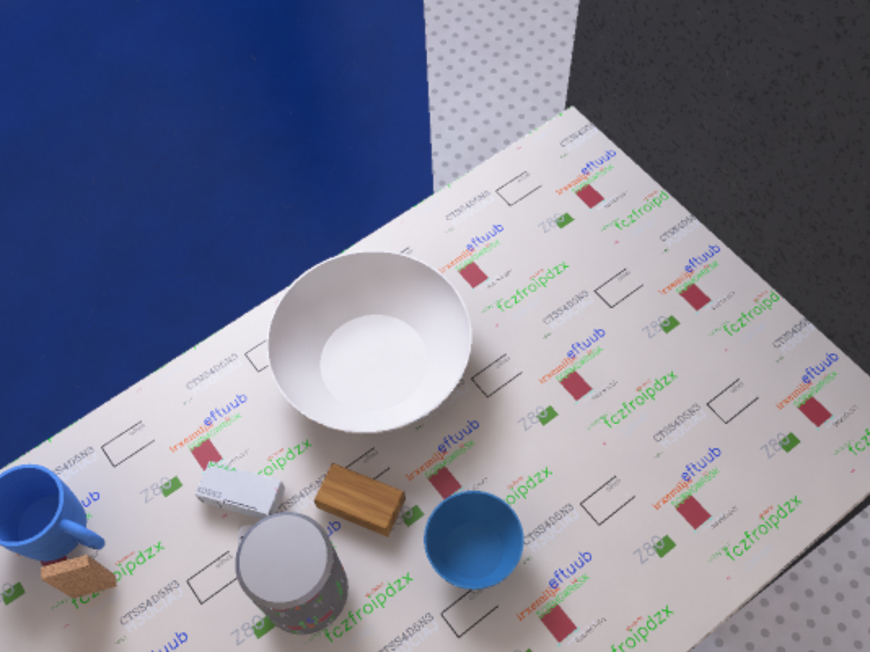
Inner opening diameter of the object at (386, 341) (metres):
0.183
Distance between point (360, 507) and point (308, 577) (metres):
0.122
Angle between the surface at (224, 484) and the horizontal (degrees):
0
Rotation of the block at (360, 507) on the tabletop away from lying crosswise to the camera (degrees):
23
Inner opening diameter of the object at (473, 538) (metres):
0.079
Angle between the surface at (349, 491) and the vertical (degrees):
90
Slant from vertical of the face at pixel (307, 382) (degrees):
48
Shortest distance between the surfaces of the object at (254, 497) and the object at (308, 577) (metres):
0.032
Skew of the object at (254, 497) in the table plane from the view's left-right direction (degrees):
16
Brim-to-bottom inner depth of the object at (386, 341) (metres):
0.051
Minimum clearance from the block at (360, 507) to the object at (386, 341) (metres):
0.031
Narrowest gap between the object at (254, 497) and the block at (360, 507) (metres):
0.034
